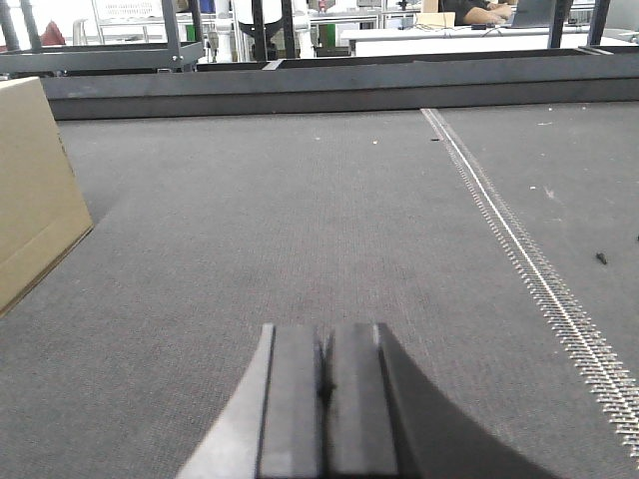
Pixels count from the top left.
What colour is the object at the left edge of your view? The object at the left edge is tan.
For the log: distance between the point at (472,311) and the point at (159,127)? (in millimetres) Return JSON. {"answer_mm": 712}
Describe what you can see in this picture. My dark gripper fingers point out over a flat dark grey surface with a pale stitched-looking line on the right, a tan box-like object on the left, and a dark frame along the far edge with a person's arm and a laptop in the background.
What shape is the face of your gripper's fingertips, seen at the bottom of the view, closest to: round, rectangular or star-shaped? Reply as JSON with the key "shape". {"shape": "rectangular"}
For this image, determine the depth of the small dark scrap seen at (600,256). (in millimetres) Return JSON. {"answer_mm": 416}
Find out if the point at (159,127) is farther than 2000 mm from the camera
Return JSON. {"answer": false}
